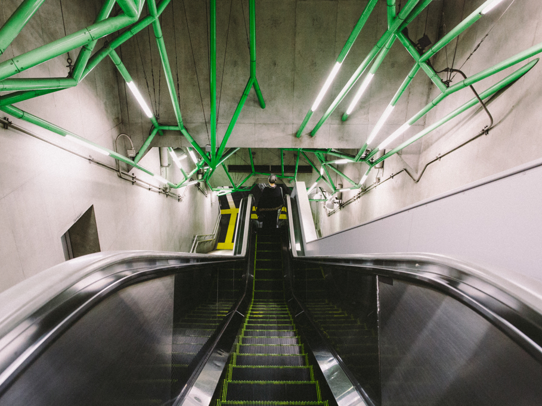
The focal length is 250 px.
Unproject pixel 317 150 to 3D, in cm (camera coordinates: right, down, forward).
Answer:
(165, -186, 896)

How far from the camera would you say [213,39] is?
4627 mm

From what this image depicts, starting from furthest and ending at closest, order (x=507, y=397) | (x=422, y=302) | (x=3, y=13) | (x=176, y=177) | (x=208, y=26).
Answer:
1. (x=176, y=177)
2. (x=208, y=26)
3. (x=3, y=13)
4. (x=422, y=302)
5. (x=507, y=397)

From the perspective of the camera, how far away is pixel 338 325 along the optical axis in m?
2.52

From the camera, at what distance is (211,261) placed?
2988 millimetres

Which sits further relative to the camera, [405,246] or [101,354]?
[405,246]

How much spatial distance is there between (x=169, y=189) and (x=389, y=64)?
7811mm

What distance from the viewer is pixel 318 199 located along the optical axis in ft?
42.1

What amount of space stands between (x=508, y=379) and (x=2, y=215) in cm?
467

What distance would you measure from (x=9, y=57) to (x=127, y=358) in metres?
4.47

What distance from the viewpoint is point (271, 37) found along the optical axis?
6409 mm

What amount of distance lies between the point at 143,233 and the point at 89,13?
5114 millimetres

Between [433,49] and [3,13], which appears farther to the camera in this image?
[433,49]

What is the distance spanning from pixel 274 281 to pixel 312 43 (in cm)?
630

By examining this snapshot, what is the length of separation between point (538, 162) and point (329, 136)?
5.94m

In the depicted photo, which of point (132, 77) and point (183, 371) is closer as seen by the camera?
point (183, 371)

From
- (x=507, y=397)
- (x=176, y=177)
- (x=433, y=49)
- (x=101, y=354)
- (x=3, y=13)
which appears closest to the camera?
(x=507, y=397)

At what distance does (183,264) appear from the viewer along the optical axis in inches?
78.9

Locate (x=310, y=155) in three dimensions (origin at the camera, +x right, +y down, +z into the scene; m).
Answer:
(2.21, -2.64, 13.94)

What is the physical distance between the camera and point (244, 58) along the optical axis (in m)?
6.47

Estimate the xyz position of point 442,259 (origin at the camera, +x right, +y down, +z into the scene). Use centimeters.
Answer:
(68, 22, 101)

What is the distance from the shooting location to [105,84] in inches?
223

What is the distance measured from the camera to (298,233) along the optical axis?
24.7 feet
